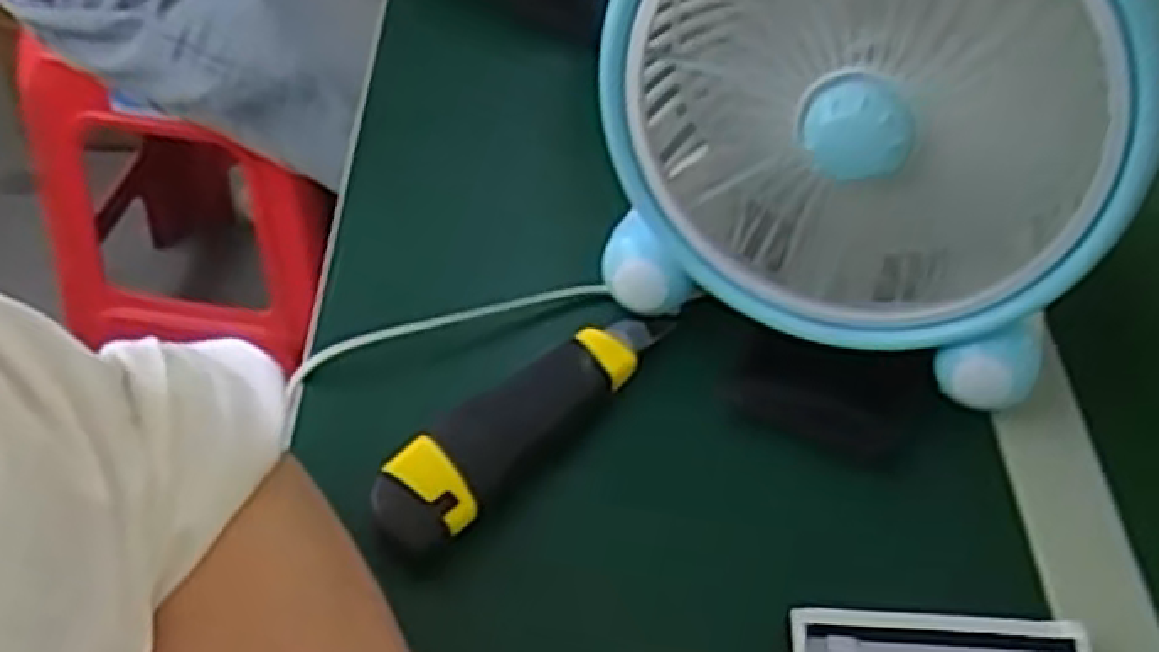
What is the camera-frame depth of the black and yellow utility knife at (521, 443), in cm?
50.7
